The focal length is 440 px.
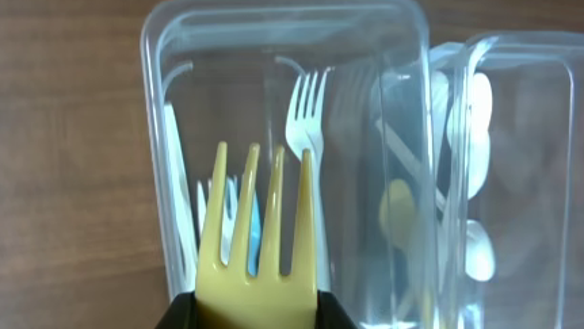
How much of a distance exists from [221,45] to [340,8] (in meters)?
0.09

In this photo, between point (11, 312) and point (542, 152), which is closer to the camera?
point (11, 312)

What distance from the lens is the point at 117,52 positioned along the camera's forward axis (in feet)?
0.81

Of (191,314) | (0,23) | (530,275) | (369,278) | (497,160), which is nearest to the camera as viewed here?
(191,314)

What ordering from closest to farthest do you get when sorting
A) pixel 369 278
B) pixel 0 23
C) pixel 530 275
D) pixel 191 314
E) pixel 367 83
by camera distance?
pixel 191 314, pixel 0 23, pixel 367 83, pixel 369 278, pixel 530 275

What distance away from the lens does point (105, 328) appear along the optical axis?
26.0cm

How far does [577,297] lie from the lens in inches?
17.37

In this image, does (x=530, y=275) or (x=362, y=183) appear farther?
(x=530, y=275)

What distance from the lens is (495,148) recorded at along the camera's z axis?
0.37 metres

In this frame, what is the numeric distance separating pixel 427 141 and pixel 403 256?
0.298 feet

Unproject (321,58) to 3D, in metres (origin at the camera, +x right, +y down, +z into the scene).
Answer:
(0.019, -0.071, 0.298)

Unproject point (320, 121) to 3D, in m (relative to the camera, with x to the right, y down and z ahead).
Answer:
(0.019, -0.030, 0.303)

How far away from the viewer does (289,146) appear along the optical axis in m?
0.29

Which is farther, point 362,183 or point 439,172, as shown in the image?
point 439,172

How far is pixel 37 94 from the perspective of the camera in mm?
231

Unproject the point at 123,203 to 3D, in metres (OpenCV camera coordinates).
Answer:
(-0.101, 0.023, 0.257)

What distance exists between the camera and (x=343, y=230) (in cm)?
32.2

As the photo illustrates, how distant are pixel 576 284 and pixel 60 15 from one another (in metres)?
0.49

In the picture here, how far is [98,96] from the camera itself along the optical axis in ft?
0.80

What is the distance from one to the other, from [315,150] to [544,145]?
0.22 m

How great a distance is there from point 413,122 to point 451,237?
0.327 ft

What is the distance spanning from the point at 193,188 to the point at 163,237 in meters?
0.04

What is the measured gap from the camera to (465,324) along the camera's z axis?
384mm
